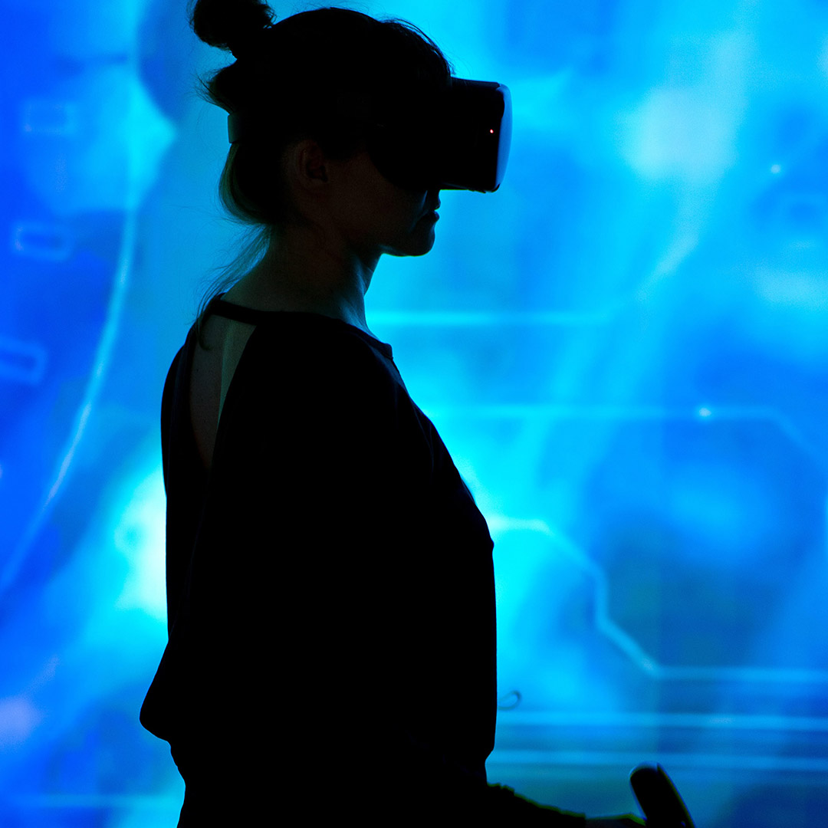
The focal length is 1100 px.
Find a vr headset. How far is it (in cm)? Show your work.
Pixel: (431, 136)
Opposite edges: (227, 126), (510, 139)
Size in the image = √((510 − 227)² + (139 − 126)²) = 283 px
Real size ≈ 27.5 cm
Distance = focal length × real size ÷ size in the image = 1100 × 27.5 ÷ 283 = 106.9 cm
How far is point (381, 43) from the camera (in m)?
1.019
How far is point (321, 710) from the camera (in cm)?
85.3
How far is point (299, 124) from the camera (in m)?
1.017
